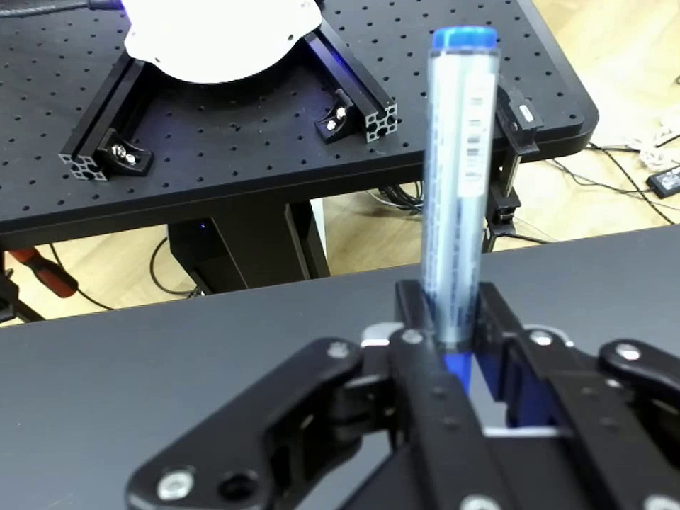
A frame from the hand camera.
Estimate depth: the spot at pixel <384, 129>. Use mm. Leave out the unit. 457
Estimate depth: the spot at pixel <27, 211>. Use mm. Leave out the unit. 451
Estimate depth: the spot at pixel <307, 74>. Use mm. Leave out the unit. 514
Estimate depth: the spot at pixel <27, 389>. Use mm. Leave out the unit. 404
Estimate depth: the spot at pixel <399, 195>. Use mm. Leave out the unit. 1433
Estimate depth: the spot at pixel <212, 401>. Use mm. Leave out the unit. 384
